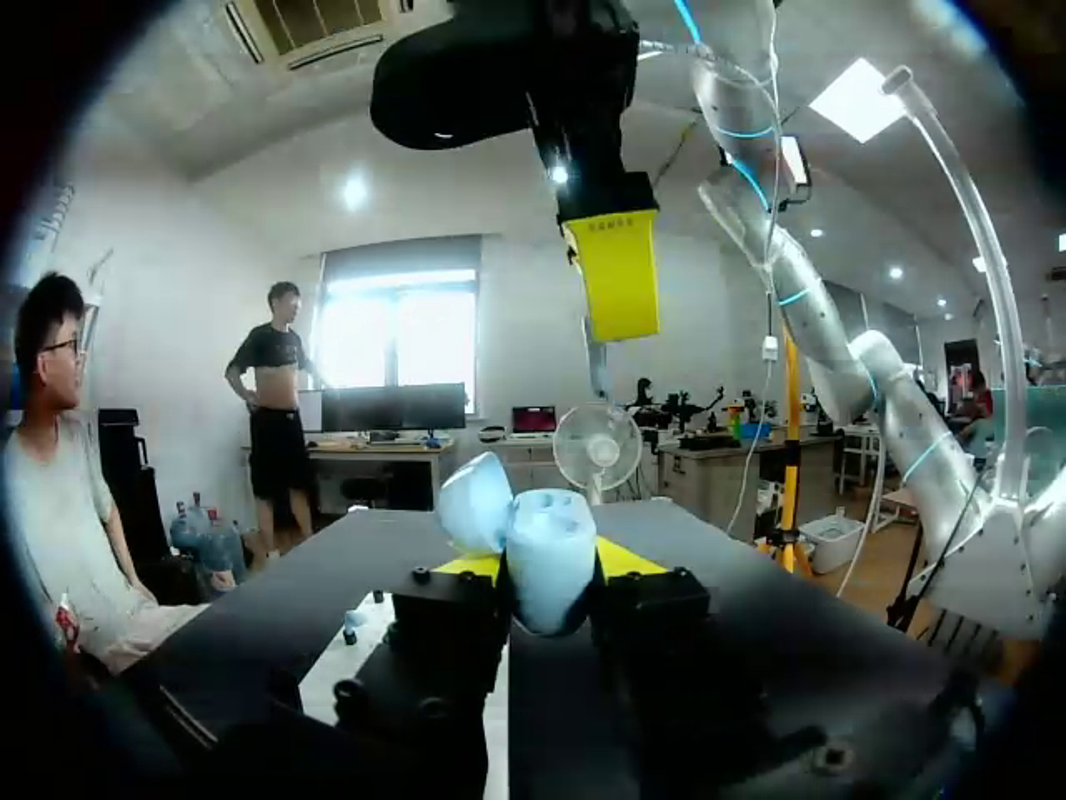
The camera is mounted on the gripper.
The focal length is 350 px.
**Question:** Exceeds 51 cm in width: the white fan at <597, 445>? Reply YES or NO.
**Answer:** NO

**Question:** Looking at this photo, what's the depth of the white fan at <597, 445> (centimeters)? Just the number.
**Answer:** 111.2

